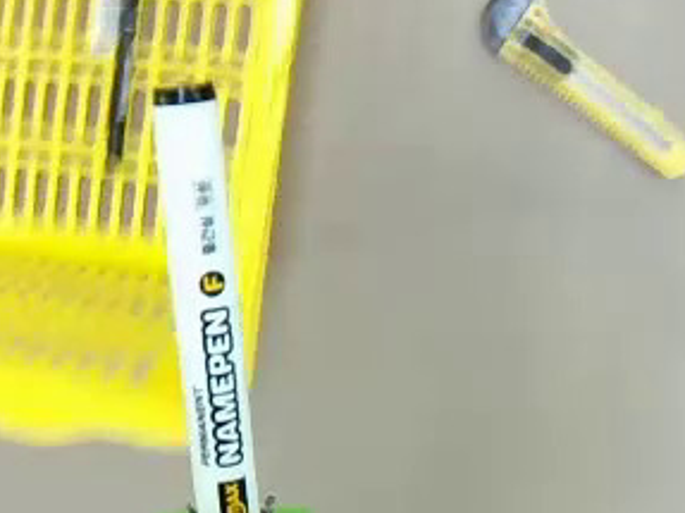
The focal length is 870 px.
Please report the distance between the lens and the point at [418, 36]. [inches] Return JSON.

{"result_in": 18.7}

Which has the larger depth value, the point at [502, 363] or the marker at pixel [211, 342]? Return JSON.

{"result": "point at [502, 363]"}

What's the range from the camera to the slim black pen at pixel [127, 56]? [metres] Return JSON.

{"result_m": 0.470}

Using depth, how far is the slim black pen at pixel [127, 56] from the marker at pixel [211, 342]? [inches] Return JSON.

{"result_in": 15.0}

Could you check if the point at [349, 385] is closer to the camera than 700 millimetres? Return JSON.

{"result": true}

